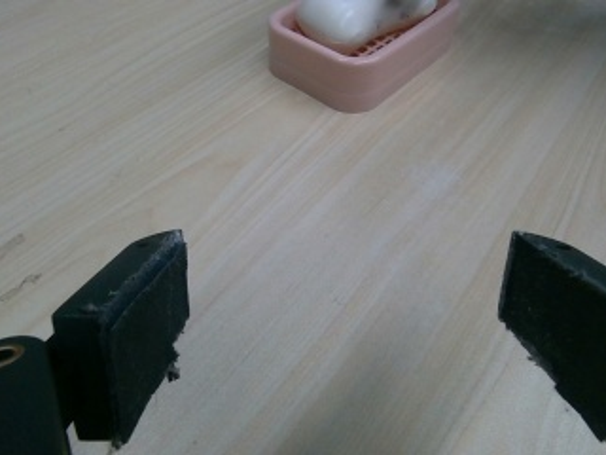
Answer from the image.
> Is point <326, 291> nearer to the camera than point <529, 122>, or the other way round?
Point <326, 291>.
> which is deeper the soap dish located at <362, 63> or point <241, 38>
Point <241, 38>.
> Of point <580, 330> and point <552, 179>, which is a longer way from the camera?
Point <552, 179>.
